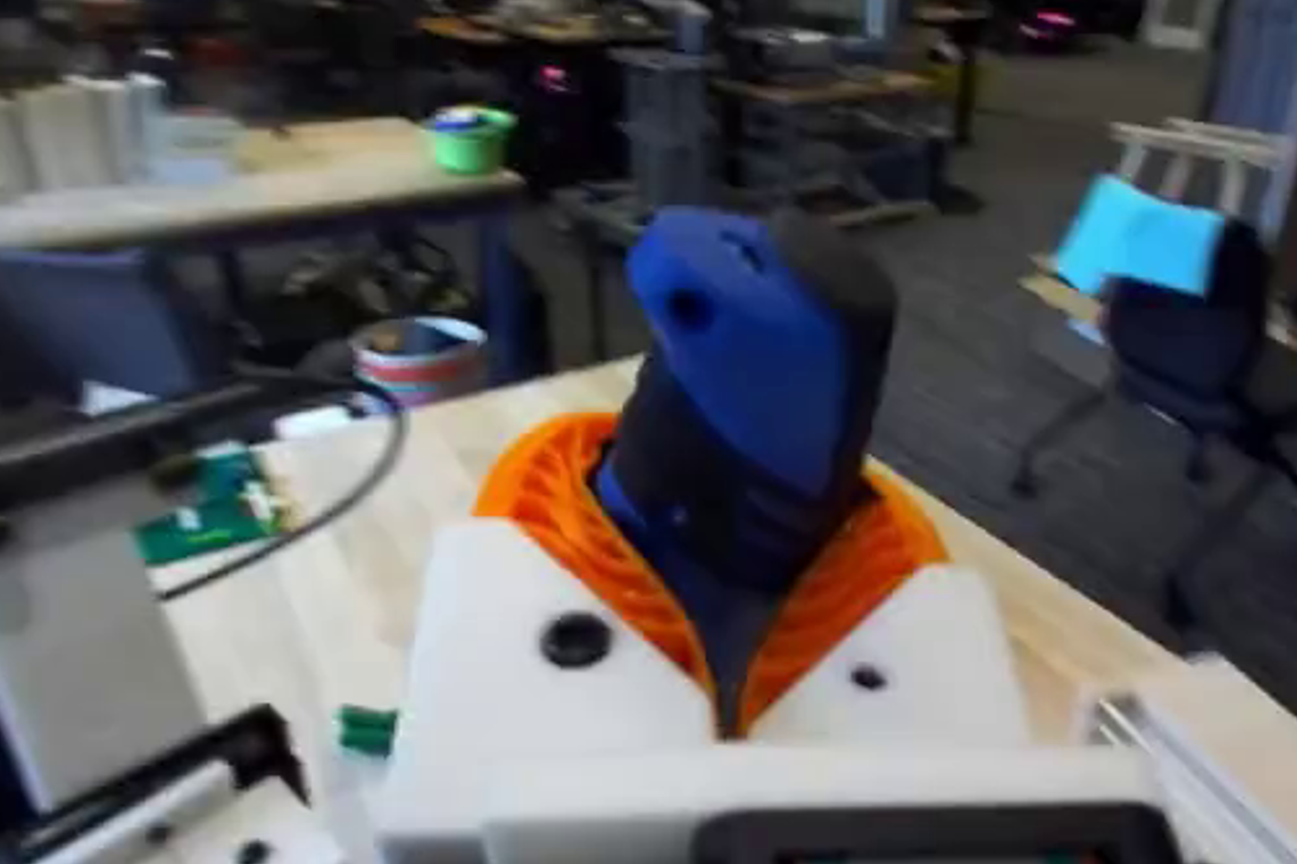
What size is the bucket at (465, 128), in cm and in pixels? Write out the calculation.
Actual span ≈ 18.9 cm
Edge pixels: (431, 140), (507, 140)
Apparent span = 507 - 431 = 76 px
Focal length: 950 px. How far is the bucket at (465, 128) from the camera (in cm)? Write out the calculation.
Distance = focal length * actual span / apparent span = 950 * 18.9 / 76 = 236.2 cm
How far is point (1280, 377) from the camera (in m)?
2.17
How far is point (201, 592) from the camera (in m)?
0.74
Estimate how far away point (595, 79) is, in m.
4.81
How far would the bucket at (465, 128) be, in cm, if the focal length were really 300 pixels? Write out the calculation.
Distance = focal length * actual span / apparent span = 300 * 18.9 / 76 = 74.6 cm
